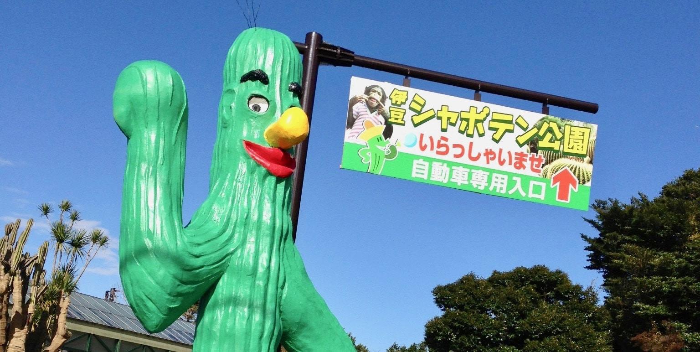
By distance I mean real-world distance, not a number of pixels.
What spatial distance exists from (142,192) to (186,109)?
21.7 inches

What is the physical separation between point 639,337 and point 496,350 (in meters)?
4.49

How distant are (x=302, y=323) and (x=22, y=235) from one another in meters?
10.3

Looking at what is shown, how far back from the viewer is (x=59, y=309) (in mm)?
12570

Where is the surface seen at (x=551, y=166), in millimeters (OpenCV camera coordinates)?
(1870, -91, 6340)

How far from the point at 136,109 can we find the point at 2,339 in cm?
989

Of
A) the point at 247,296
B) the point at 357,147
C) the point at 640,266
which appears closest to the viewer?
the point at 247,296

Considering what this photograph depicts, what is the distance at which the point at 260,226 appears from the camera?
3.95 m

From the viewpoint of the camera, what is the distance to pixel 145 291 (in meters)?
3.52

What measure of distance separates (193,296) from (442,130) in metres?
3.23

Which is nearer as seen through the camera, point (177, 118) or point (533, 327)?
point (177, 118)

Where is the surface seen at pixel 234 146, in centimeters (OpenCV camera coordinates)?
(-69, -18, 406)

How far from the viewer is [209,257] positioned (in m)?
3.72

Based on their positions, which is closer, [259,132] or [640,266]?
[259,132]

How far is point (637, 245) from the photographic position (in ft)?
73.3

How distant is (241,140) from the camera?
4.05 meters

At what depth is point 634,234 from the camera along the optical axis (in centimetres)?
2275

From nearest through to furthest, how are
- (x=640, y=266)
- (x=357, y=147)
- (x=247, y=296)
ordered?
1. (x=247, y=296)
2. (x=357, y=147)
3. (x=640, y=266)

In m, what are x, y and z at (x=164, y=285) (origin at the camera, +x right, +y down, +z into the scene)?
(-0.96, 0.57, 3.54)

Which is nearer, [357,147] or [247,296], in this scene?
[247,296]

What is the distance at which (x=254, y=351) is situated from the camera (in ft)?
12.1

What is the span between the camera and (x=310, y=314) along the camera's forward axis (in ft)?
13.3

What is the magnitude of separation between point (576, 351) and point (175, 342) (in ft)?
39.2
